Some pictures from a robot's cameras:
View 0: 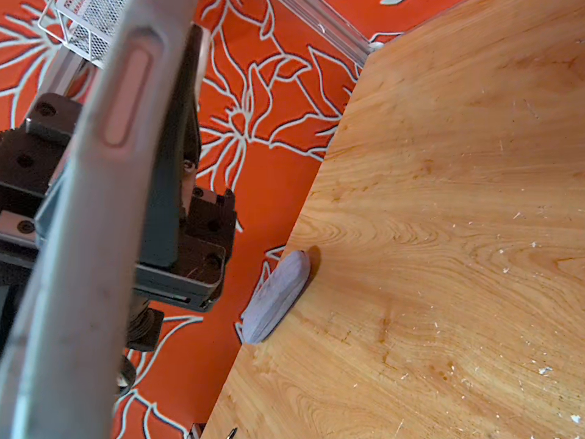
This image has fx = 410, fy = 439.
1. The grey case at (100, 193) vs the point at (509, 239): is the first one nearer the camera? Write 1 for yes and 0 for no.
1
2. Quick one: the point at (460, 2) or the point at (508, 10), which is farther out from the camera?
The point at (460, 2)
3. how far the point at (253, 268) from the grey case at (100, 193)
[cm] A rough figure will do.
71 centimetres
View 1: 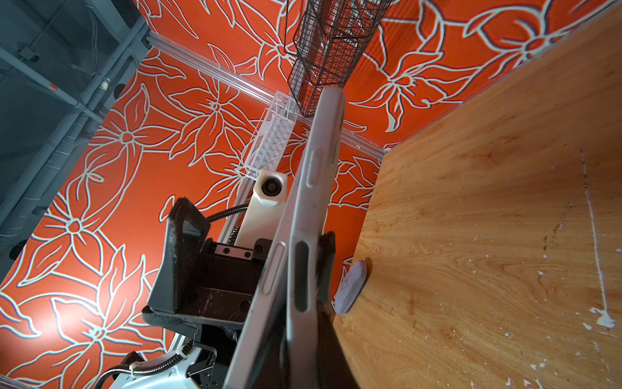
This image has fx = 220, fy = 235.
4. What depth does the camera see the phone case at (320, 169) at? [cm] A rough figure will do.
9 centimetres
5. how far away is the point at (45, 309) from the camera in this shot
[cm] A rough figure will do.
61 centimetres
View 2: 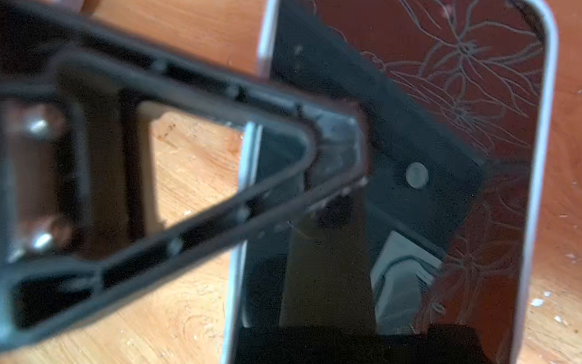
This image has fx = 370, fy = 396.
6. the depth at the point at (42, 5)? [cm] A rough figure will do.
8 centimetres
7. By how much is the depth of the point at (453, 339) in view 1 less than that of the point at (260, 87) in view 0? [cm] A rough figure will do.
44 centimetres
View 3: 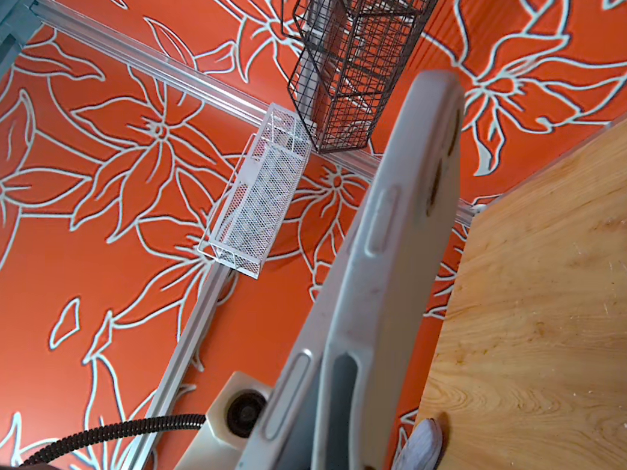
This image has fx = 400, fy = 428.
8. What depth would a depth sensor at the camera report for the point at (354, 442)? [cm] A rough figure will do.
7 centimetres
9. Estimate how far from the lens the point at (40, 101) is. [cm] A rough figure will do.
81 centimetres
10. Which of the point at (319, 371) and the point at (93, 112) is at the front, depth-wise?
The point at (319, 371)
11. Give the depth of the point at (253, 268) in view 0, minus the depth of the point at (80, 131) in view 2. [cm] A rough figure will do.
68 centimetres
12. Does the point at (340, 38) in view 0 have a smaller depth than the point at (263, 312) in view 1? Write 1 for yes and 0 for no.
0
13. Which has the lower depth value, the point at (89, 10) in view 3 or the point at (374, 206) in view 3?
The point at (374, 206) in view 3
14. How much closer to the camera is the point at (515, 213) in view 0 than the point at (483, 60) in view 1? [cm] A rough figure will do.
8 centimetres
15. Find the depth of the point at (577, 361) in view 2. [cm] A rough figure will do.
15 centimetres
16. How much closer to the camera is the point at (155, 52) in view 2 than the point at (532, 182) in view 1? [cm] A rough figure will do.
21 centimetres
